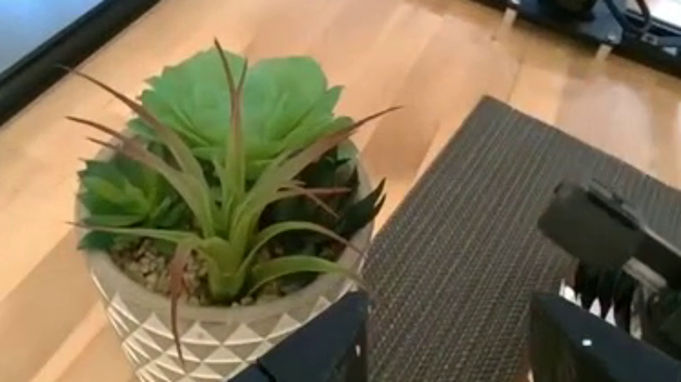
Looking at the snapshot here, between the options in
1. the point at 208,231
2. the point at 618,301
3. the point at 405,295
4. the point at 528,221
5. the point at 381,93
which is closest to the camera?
the point at 208,231

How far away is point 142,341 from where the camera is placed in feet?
0.868

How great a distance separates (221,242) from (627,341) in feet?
0.614

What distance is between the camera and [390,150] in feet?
1.614

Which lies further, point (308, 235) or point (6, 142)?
point (6, 142)

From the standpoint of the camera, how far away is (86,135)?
0.449m

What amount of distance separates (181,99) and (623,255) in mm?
204

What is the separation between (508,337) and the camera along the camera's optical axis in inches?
15.22

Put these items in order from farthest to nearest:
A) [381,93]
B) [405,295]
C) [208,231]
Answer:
[381,93], [405,295], [208,231]

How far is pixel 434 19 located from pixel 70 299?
1.511 ft

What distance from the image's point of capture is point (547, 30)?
0.657 m

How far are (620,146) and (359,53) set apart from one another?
0.264 metres

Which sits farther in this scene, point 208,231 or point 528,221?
point 528,221

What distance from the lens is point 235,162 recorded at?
24.4 cm

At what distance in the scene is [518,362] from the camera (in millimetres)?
375

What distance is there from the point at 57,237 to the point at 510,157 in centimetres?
35.6

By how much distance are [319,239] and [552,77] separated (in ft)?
1.417

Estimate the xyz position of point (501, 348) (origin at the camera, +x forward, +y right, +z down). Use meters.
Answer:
(0.380, 0.107, 0.105)

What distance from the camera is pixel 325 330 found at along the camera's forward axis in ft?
0.281

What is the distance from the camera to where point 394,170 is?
1.563ft

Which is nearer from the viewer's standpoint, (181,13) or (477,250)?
(477,250)

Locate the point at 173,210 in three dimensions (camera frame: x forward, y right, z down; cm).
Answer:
(25.7, -7.1, 0.9)

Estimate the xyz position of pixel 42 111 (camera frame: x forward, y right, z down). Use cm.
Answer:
(45.7, -22.1, -5.8)
